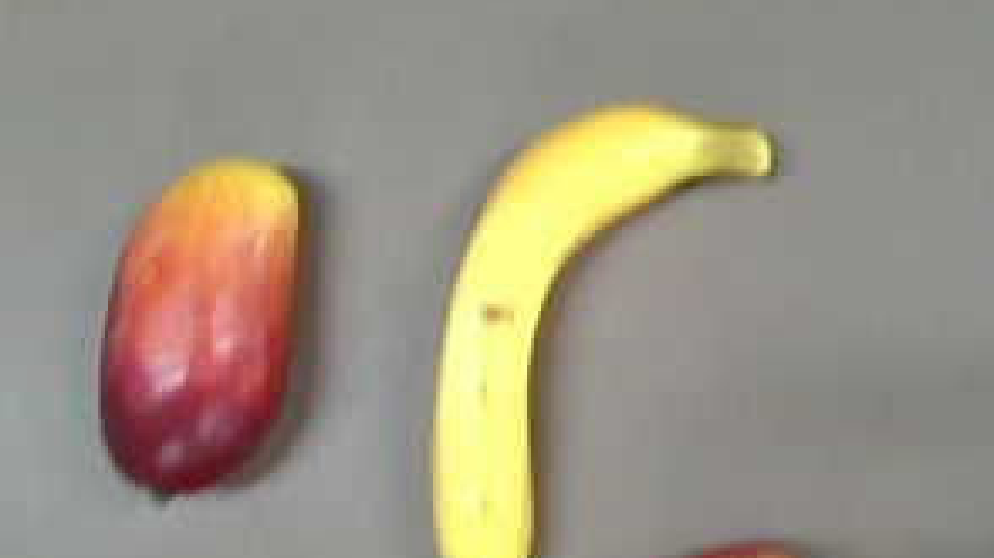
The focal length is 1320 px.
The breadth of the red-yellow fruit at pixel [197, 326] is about 6cm.
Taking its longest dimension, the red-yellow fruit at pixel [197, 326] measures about 12cm.
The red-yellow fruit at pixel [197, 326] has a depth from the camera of 44cm.
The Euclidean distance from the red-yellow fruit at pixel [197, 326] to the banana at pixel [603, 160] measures 15cm.
